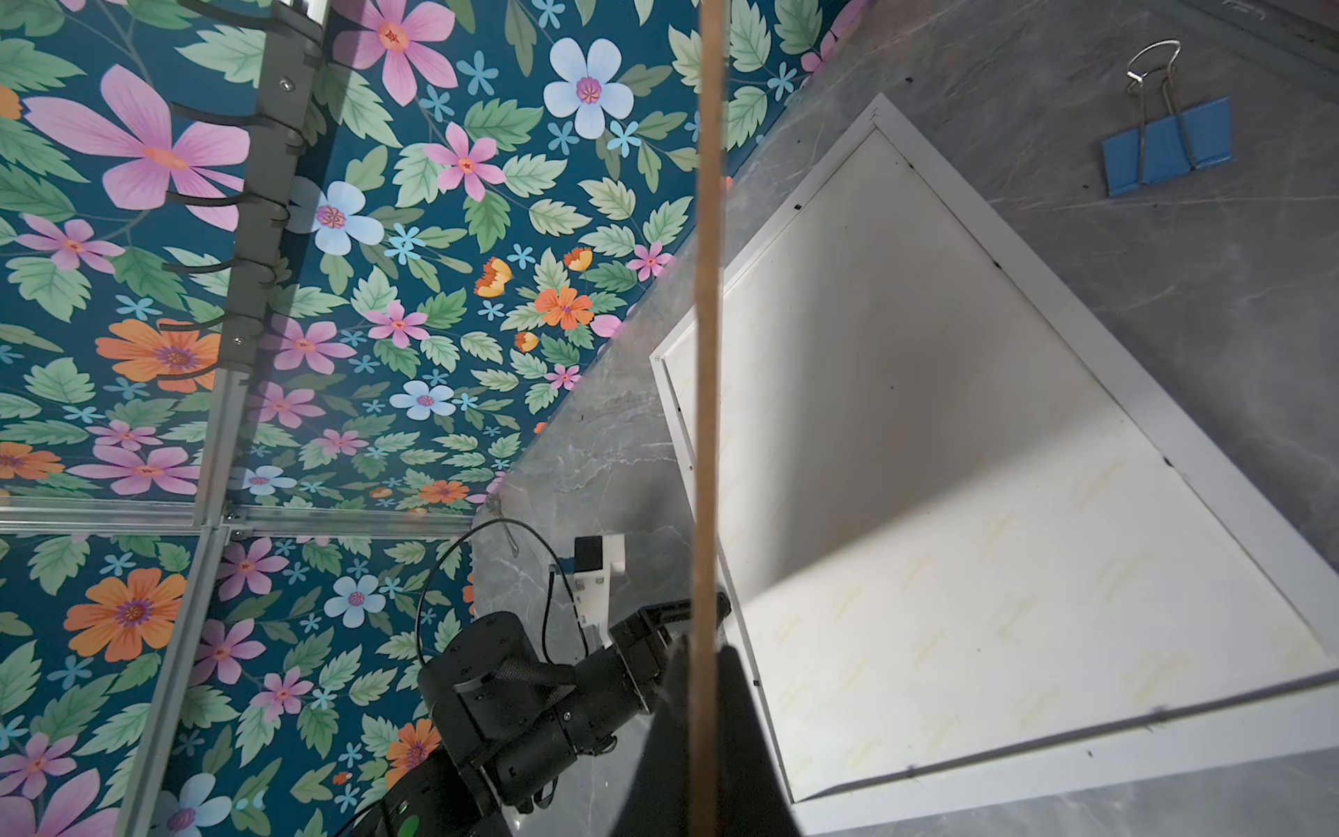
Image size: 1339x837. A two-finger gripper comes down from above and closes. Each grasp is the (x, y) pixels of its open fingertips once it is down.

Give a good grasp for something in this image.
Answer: [[1071, 170], [1283, 116]]

